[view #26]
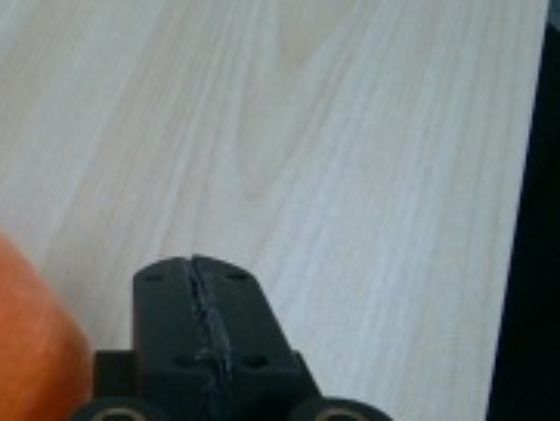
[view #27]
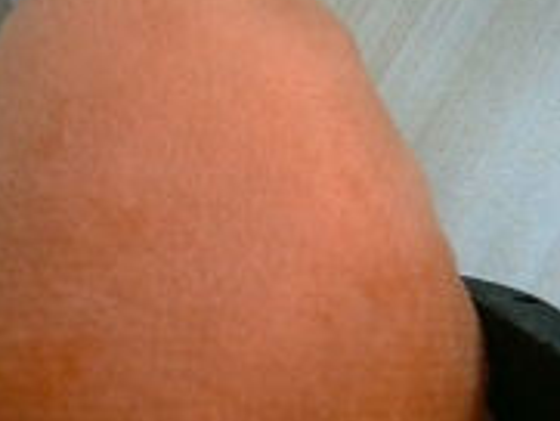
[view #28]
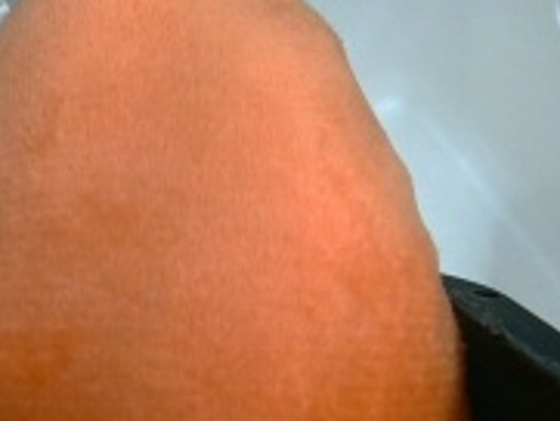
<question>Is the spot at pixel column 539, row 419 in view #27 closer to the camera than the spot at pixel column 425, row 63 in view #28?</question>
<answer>yes</answer>
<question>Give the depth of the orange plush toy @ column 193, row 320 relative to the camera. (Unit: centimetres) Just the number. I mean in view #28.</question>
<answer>6.7</answer>
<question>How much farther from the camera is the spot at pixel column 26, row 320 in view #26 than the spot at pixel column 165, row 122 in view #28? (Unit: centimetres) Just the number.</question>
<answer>2.3</answer>
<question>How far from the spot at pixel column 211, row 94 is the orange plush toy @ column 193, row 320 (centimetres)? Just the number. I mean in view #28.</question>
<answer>2.7</answer>
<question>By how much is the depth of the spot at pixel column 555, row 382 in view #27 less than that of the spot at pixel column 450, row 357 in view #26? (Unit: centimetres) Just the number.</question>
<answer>8.9</answer>
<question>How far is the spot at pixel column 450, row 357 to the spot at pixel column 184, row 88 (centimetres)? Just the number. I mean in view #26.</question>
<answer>9.2</answer>
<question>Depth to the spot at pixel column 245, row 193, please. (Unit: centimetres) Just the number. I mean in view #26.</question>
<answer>16.7</answer>
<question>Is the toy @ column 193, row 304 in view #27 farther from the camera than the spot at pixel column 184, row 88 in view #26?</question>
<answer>no</answer>
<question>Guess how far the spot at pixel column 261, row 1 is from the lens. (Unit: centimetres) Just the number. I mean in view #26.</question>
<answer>19.5</answer>
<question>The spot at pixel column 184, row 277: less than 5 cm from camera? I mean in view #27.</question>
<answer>no</answer>
